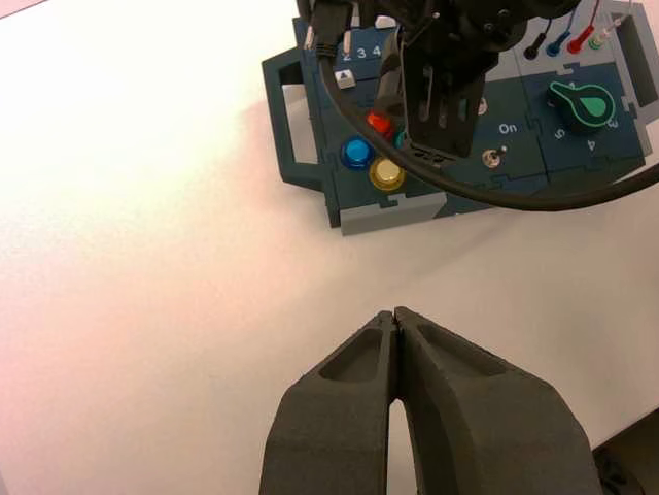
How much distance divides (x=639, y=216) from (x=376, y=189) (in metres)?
0.321

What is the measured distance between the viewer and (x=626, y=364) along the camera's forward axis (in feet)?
1.500

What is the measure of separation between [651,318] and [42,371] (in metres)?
0.653

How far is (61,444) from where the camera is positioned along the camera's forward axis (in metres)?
0.467

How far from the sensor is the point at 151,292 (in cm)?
48.9

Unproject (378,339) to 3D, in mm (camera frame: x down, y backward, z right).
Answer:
(23, -109, 12)

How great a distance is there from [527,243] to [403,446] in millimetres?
256

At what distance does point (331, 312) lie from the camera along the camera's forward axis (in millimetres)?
479

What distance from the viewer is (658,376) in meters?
0.454

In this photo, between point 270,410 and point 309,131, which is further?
point 309,131

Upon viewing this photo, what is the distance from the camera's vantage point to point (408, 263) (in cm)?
48.4

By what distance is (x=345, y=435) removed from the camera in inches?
2.78

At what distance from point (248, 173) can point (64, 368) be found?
278 mm

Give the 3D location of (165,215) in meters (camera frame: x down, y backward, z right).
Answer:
(-0.035, -0.502, -0.178)

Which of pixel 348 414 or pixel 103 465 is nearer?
pixel 348 414

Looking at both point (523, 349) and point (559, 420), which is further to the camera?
point (523, 349)

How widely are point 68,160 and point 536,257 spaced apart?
1.741 feet

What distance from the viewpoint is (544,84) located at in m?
0.419

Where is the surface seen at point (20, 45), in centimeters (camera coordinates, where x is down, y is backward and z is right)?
(-23.1, -53.9, -35.3)

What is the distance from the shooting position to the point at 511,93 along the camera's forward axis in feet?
1.374

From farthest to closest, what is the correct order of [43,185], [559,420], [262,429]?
[43,185] → [262,429] → [559,420]

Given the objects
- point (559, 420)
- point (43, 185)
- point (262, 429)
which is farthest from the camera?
point (43, 185)

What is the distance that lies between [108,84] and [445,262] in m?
0.432
